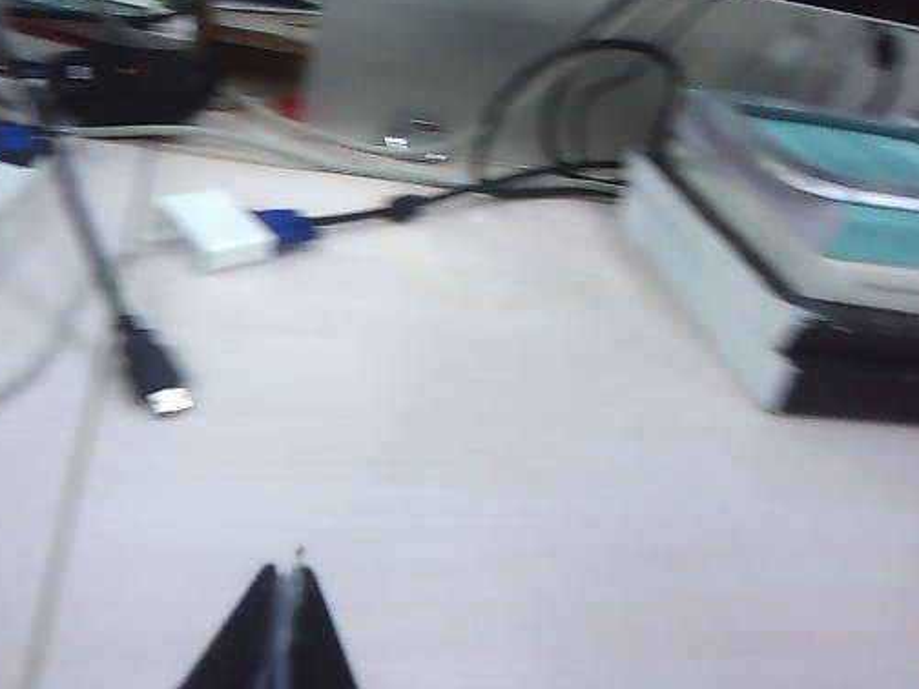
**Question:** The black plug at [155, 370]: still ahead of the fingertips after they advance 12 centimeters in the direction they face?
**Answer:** Yes.

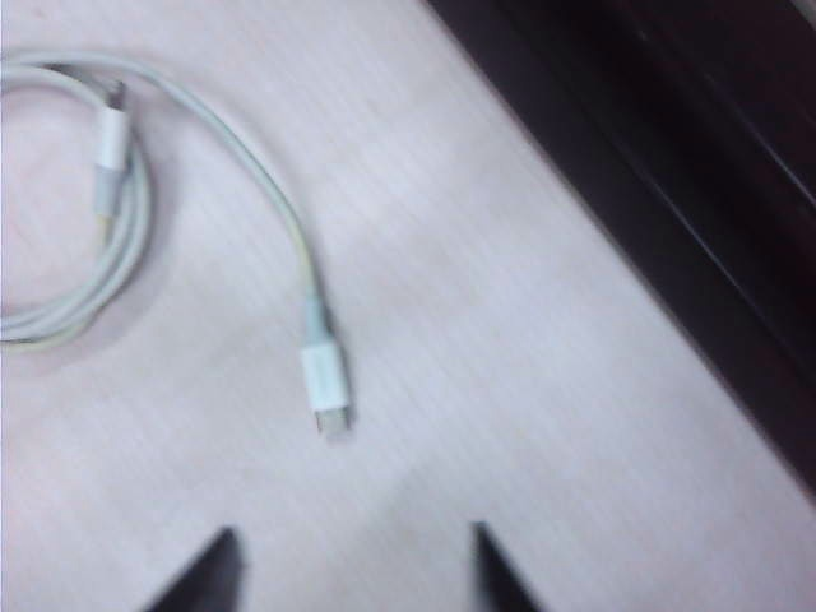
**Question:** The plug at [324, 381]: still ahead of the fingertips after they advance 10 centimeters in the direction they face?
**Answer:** No.

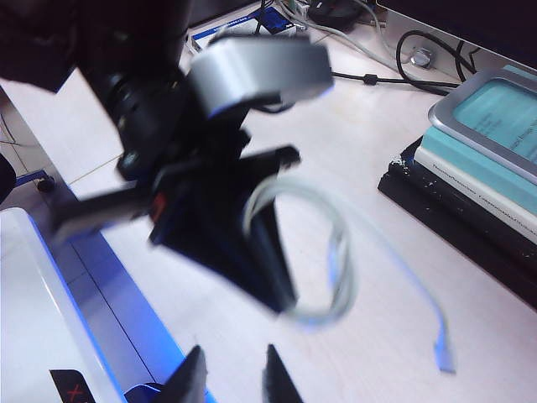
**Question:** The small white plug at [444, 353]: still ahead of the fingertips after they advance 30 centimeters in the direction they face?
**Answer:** No.

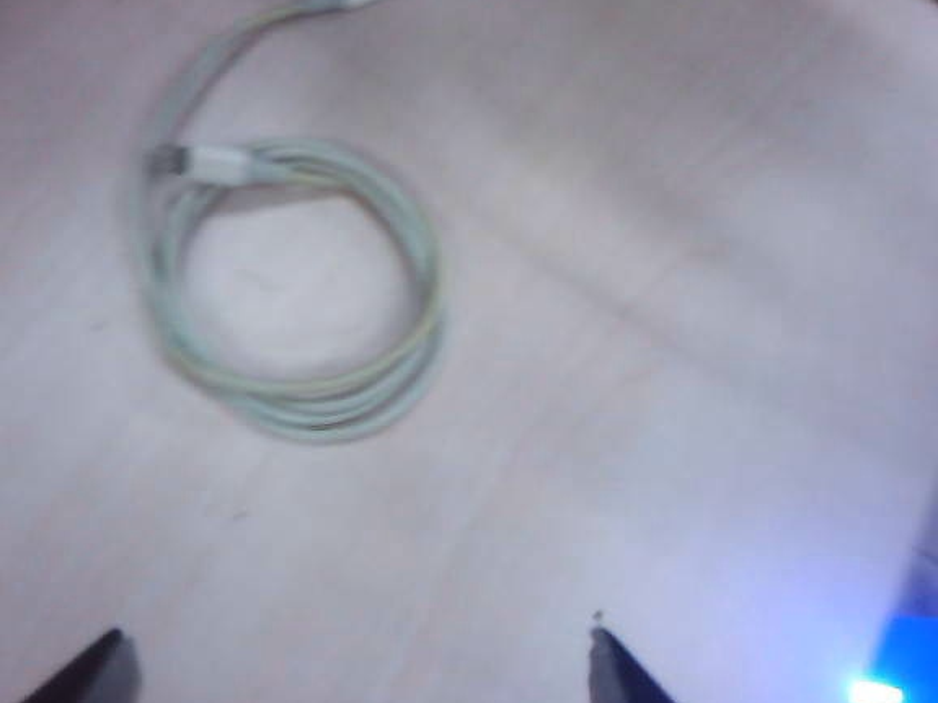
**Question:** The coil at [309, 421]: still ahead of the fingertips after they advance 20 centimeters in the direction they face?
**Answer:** No.

